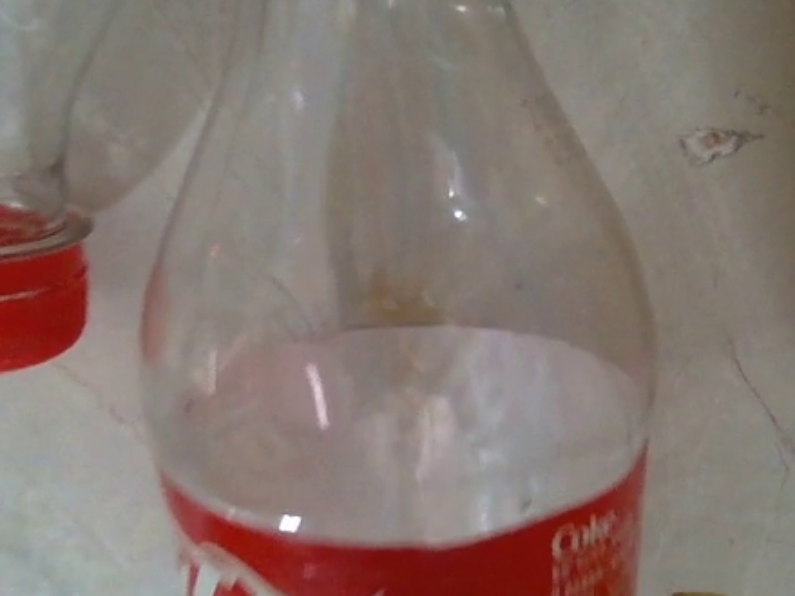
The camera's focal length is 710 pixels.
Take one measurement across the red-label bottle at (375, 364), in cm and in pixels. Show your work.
Physical size ≈ 8.9 cm
Endpoints: (143, 364), (654, 364)
Apparent size = 654 - 143 = 511 px
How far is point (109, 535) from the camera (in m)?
0.143
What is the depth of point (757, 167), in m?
0.107
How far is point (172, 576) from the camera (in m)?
0.145
